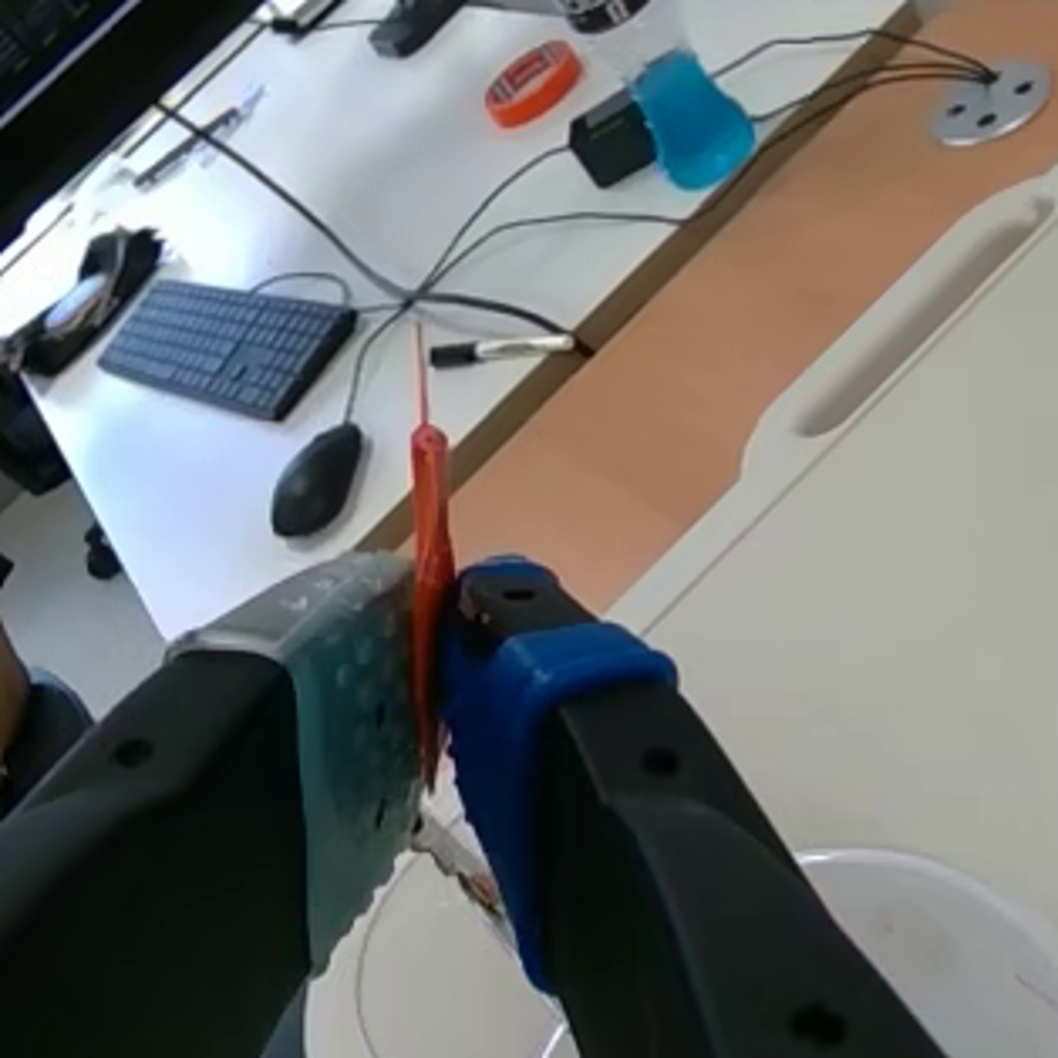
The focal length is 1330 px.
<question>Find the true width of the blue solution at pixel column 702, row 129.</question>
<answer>approximately 5.6 centimeters</answer>
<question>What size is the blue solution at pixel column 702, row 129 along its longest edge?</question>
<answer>approximately 9.1 centimeters</answer>
